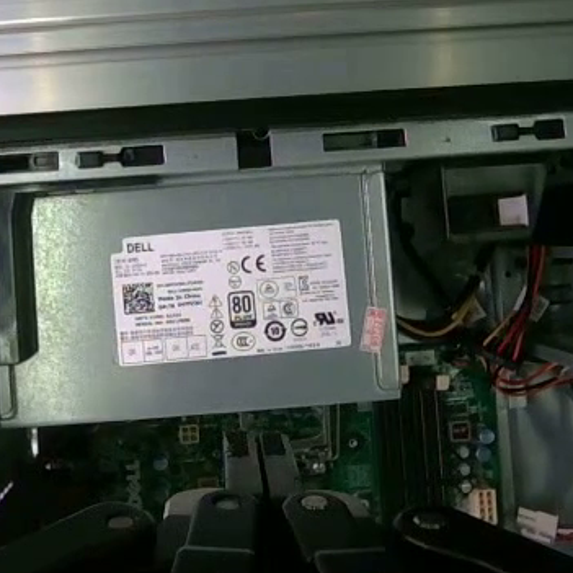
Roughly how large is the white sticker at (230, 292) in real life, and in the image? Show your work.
Physical size ≈ 7.7 cm
Endpoints: (115, 303), (344, 283)
Size in pixels = √((344 − 115)² + (303 − 283)²) = 230 px
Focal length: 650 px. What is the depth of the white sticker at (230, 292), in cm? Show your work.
Distance = focal length × physical size / size in pixels = 650 × 7.7 / 230 = 21.8 cm
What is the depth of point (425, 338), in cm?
34.7
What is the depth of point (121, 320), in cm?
21.4
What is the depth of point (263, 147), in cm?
20.9
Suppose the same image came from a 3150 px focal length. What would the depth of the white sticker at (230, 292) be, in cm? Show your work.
Distance = focal length × physical size / size in pixels = 3150 × 7.7 / 230 = 105.5 cm
